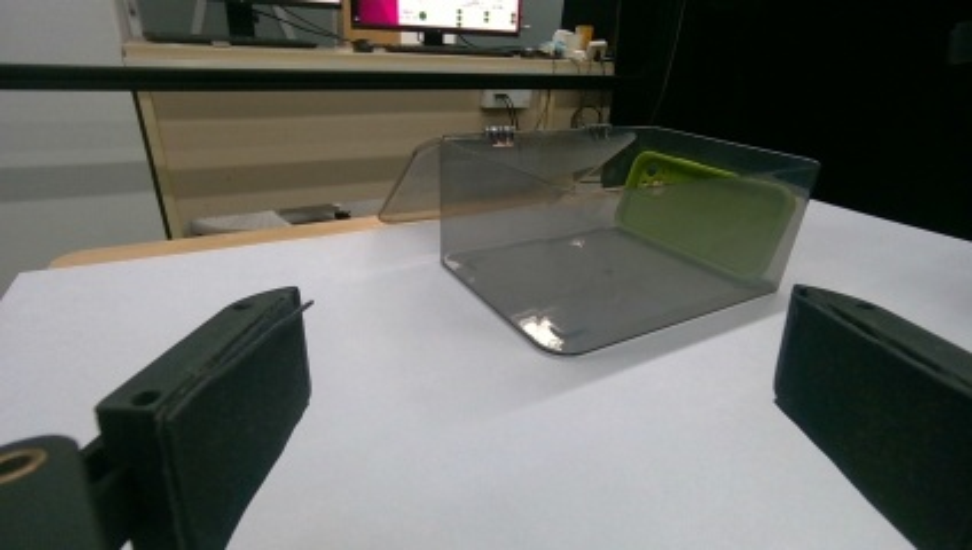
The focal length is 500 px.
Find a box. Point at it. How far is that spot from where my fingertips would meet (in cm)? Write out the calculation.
Where the fingertips would meet: pixel (533, 303), depth ≈ 11.2 cm
Box: pixel (571, 299), depth ≈ 26.8 cm
Forward = object depth - fingertip depth = 26.8 - 11.2 = 15.6 cm
Right of the fingertips ≈ 3.6 cm
Down from the fingertips ≈ 0.7 cm
Total distance = sqrt(forward^2 + right^2 + down^2) = sqrt(15.6^2 + 3.6^2 + 0.7^2) = 16.0 cm
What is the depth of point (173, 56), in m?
1.13
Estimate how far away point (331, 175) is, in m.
1.44
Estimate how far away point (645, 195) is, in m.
0.26
